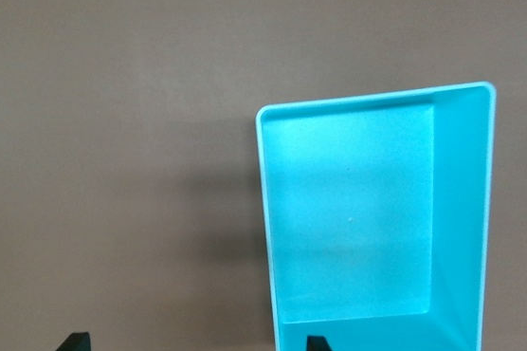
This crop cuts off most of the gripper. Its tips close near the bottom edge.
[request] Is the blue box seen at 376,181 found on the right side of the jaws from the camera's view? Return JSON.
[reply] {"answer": true}
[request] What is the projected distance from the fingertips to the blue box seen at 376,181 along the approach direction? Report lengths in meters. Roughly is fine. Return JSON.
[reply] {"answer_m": 0.33}
